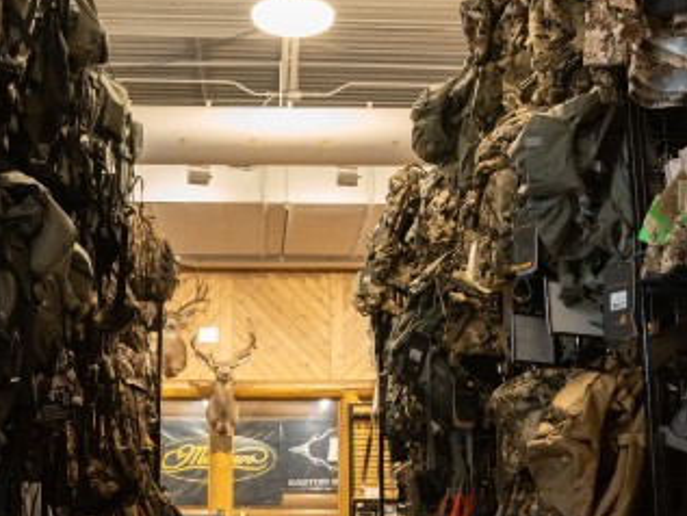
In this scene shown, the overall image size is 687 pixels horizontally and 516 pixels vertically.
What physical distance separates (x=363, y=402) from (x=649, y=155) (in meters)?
11.8

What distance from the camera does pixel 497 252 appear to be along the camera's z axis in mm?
4326

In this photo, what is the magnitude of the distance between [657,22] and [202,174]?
7.67 m

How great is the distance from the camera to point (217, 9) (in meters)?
8.75

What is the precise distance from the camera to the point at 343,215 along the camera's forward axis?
39.3 feet

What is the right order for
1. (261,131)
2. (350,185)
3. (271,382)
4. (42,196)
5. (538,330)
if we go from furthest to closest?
1. (271,382)
2. (350,185)
3. (261,131)
4. (538,330)
5. (42,196)

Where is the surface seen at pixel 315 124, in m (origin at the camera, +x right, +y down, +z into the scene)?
(-0.21, -0.98, 8.91)

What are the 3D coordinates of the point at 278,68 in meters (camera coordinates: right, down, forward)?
(-0.54, -1.56, 9.96)

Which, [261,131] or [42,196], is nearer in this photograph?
[42,196]

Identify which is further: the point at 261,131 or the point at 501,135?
the point at 261,131

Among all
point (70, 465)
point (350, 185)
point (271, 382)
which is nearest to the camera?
point (70, 465)

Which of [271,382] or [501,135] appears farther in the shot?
[271,382]

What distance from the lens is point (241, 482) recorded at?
1516 centimetres

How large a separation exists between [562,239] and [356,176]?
6836mm

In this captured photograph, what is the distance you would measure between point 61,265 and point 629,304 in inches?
65.7

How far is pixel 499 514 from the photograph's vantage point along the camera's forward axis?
4.34 m

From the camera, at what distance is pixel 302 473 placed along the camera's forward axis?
15169mm

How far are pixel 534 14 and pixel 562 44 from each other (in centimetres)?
37

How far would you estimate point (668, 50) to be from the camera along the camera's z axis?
308 centimetres

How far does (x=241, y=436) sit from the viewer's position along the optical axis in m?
15.2

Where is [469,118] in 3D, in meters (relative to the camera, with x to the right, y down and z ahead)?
(0.55, -0.62, 5.41)

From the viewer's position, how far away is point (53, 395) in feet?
14.6

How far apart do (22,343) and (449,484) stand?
2.98 meters
